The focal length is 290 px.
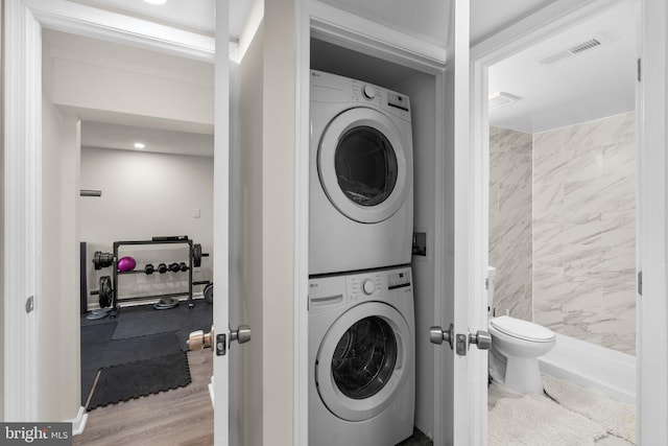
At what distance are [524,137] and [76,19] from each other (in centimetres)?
374

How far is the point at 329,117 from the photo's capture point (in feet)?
4.47

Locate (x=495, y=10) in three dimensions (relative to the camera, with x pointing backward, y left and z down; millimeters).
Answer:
(-1261, -696, -915)

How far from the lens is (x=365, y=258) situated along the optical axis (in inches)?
58.2

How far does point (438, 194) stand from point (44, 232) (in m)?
2.04

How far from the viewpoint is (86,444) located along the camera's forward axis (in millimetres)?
1641

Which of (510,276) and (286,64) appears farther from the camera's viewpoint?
(510,276)

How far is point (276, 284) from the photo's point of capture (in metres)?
1.12

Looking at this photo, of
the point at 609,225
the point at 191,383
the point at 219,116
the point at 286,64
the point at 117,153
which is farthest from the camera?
the point at 117,153

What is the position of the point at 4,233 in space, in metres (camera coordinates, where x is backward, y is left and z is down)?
(-1.15, 1.29, 0.04)

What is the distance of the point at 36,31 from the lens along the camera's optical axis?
3.96ft

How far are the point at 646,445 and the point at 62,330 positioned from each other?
8.89ft

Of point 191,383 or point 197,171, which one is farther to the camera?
point 197,171

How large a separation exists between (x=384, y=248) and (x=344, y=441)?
94cm

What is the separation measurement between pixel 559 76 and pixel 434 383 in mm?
2129

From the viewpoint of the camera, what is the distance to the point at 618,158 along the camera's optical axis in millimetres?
2686

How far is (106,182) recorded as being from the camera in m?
4.32

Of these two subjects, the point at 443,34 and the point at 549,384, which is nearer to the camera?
the point at 443,34

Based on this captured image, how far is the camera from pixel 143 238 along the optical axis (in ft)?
14.9

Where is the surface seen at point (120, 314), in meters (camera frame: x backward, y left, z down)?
(-3.96, 2.90, 1.25)

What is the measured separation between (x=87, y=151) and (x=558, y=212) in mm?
6077

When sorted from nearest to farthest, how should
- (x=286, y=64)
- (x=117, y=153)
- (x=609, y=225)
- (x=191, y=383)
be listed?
(x=286, y=64) → (x=191, y=383) → (x=609, y=225) → (x=117, y=153)

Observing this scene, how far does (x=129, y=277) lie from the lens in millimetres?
4480
